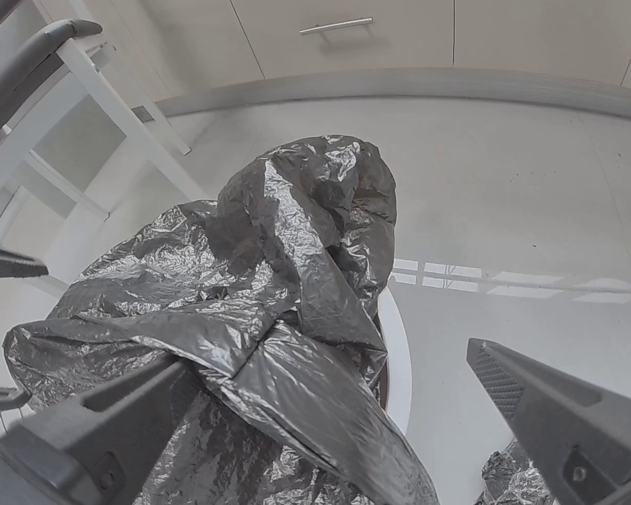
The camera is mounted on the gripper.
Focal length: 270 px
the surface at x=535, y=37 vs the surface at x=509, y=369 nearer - the surface at x=509, y=369
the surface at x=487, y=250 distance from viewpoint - 368 millimeters
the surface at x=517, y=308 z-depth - 320 millimeters
